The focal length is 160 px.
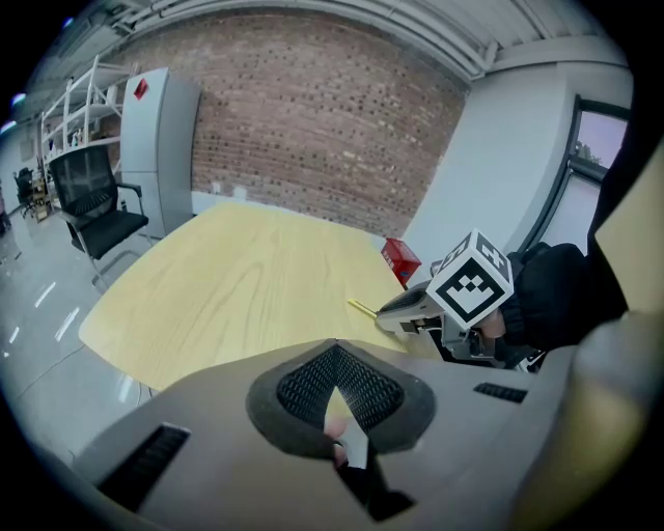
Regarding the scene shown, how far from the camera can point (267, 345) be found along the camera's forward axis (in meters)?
0.174

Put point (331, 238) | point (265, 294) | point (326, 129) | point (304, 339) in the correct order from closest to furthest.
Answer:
point (304, 339)
point (265, 294)
point (331, 238)
point (326, 129)

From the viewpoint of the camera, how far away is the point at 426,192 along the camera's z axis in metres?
1.553

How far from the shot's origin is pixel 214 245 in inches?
11.11

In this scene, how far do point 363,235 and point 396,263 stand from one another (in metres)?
0.671

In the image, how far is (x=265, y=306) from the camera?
218mm

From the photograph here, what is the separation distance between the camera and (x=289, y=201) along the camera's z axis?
153.4 cm

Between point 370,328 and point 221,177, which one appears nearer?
point 370,328

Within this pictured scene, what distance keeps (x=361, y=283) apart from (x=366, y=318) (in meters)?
0.095

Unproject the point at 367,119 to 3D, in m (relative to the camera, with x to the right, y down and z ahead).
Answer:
(0.300, -1.326, 1.116)

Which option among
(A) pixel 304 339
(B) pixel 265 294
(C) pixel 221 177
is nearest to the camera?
(A) pixel 304 339

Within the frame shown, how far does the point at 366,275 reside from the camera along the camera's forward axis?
1.235 ft

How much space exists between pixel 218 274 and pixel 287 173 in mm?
1471

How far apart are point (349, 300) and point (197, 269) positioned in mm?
277

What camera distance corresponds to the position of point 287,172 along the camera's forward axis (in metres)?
1.360

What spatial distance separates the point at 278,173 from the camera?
4.435 ft

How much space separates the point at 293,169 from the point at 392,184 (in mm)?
1027

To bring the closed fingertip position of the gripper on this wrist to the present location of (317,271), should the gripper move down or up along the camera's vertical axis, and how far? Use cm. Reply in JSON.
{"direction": "up", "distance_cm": 3.9}

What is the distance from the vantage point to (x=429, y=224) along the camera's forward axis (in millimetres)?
1491

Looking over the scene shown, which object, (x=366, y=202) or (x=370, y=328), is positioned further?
(x=366, y=202)

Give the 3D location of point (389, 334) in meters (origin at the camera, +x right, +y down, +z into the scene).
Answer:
(0.094, 0.122, 0.249)

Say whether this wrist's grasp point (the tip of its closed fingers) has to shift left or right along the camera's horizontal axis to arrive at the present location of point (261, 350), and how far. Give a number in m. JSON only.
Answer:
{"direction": "left", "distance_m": 0.097}

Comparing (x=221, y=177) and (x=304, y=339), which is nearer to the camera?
(x=304, y=339)

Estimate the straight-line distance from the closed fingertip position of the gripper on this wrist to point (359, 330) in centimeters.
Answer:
14.4

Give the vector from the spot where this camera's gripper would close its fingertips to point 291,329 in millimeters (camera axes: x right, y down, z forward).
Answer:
(-69, 37, 94)

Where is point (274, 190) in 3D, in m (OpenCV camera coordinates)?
(-0.613, -0.751, 1.444)

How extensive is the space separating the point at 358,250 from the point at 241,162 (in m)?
1.559
